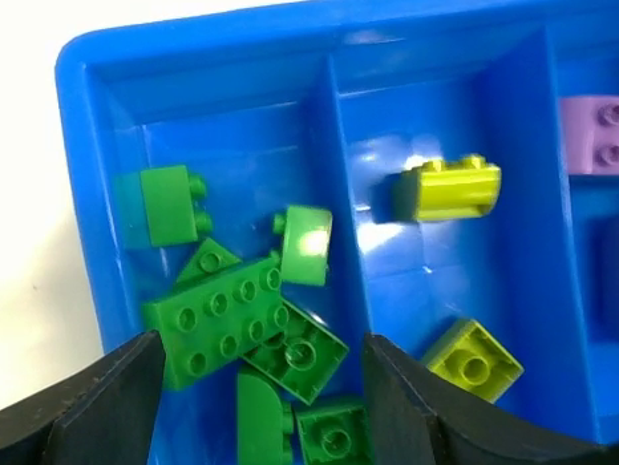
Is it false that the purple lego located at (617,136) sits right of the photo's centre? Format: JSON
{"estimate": "no"}
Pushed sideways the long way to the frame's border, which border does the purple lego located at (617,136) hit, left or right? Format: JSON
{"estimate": "left"}
